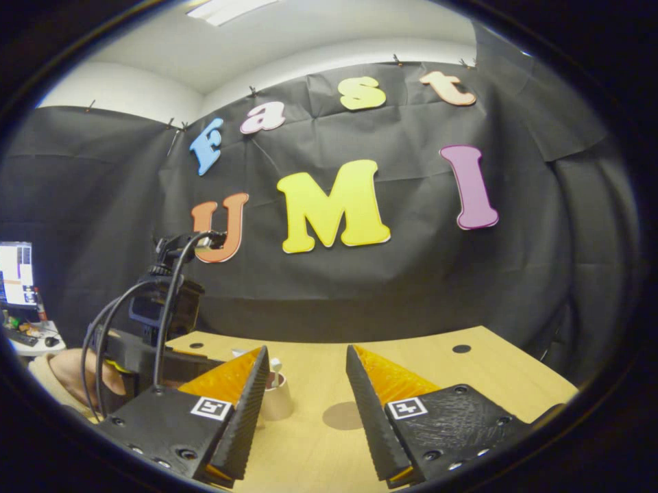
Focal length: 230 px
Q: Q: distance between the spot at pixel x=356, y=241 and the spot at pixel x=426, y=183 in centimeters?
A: 30.8 cm
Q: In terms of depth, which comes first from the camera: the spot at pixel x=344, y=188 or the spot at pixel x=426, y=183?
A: the spot at pixel x=426, y=183
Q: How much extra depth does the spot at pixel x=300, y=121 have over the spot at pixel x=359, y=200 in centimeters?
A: 12.6 cm
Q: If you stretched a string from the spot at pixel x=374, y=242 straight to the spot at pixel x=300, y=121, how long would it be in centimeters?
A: 67.8 cm
